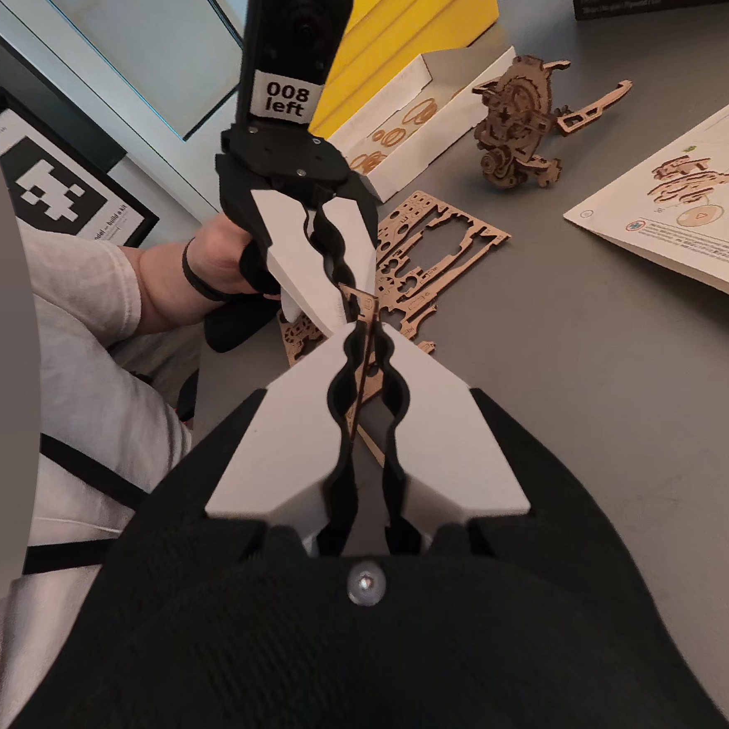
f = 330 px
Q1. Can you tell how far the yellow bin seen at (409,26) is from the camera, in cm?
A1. Roughly 38.3 centimeters.

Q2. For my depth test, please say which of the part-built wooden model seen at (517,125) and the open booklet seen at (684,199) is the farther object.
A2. My answer is the part-built wooden model.

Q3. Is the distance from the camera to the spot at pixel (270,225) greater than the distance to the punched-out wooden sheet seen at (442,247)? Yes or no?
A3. no

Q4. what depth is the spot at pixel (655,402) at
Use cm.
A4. The camera is 13.1 centimeters from the spot at pixel (655,402).

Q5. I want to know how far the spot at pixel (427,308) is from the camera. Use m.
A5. Maybe 0.225 meters.

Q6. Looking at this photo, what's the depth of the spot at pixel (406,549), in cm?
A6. 15.7 centimeters or so.

